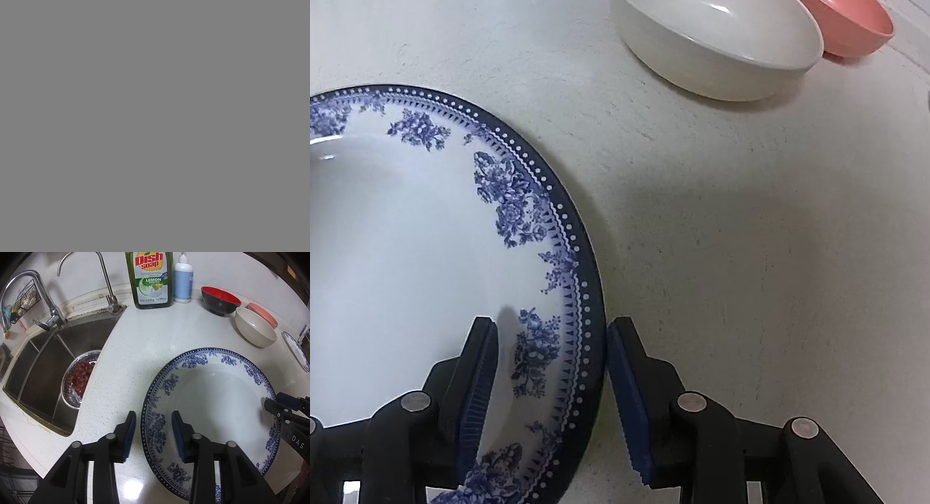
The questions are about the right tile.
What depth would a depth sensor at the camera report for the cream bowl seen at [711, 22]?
21.7 centimeters.
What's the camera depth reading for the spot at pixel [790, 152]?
19.8 centimeters.
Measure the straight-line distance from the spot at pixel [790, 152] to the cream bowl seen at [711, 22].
9.9 centimeters.
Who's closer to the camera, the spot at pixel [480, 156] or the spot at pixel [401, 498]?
The spot at pixel [401, 498].
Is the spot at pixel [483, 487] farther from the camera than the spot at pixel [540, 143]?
No.
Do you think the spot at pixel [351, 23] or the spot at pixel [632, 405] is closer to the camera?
The spot at pixel [632, 405].
